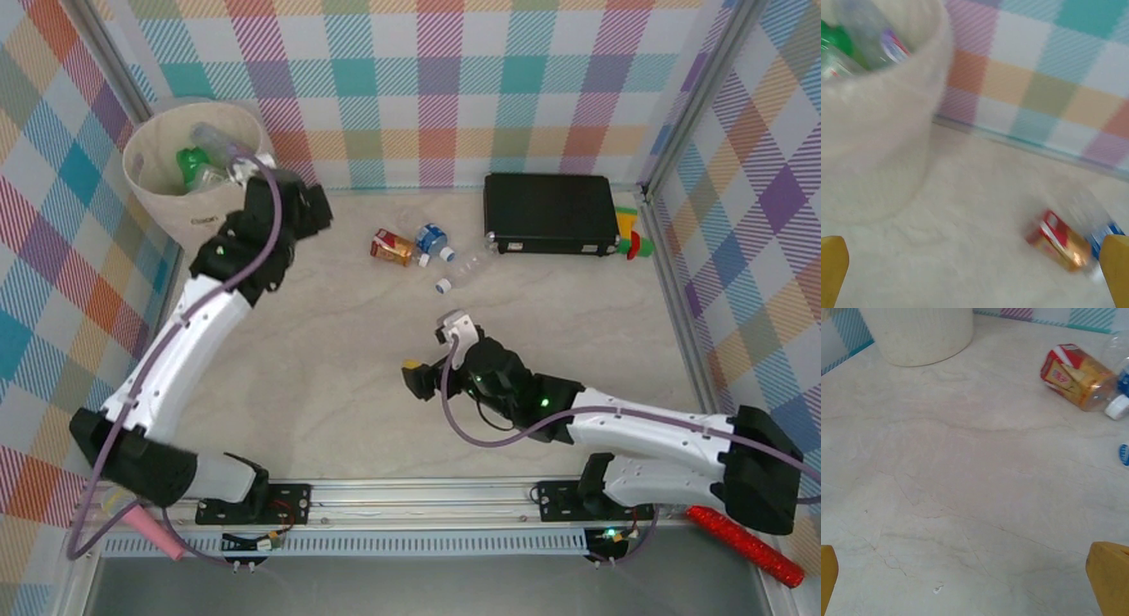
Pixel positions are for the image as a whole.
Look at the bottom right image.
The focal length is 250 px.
Please say whether the brown bottle @ <1076, 378> lies to the right of the robot's hand. Yes or no?
Yes

How far in front of the tool tip does the brown bottle @ <1076, 378> sit along the approach axis, ignoring sideways offset?
29.1 cm

In the image seen by the wrist camera, must the arm shift upward or downward to aim at the brown bottle @ <1076, 378>?
Up

